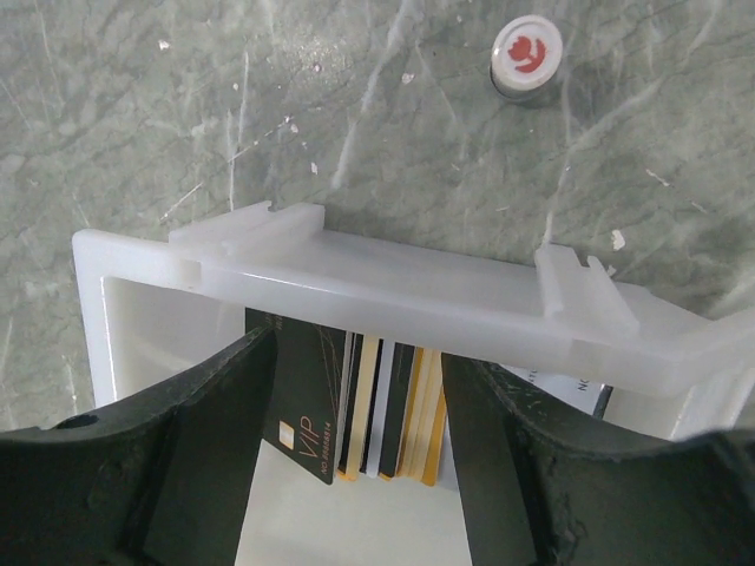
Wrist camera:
How much approach distance remains between the fingertips and the small round red-and-white cap? Use a full sentence. Answer: To be level with the small round red-and-white cap, the gripper must still advance 2.0 cm.
What is the lateral distance, with direction, from the gripper tips to the dark card marked VIP? Use a full sentence. Answer: The lateral move that lines the hand up with the dark card marked VIP is 2.9 cm left.
Identify whether the small round red-and-white cap is left or right of the gripper in the image. Use a full sentence. Answer: In this image, the small round red-and-white cap sits on the gripper's right.
How far apart are the jaw tips and the credit cards? Tell me briefly. Answer: Distance from the fingertips to the credit cards: 3.6 cm.
